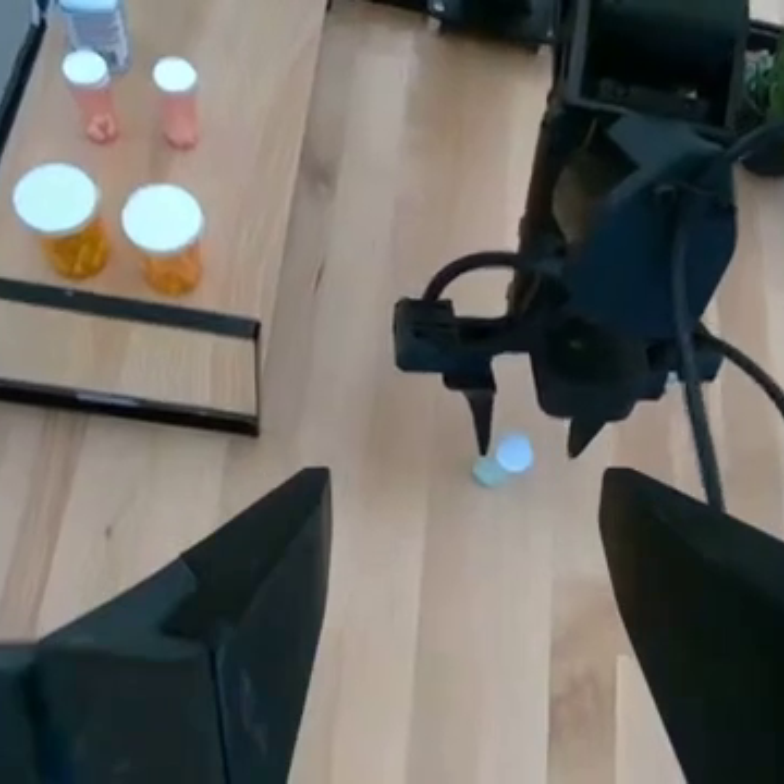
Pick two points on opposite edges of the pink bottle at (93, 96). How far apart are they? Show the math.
Actual size ≈ 6.4 cm
Opposite edges: (79, 52), (109, 142)
Size in the image = sqrt((109 - 79)^2 + (142 - 52)^2) = 95 px
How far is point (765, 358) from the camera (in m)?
0.589
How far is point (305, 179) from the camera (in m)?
0.563
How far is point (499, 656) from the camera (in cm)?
46.7
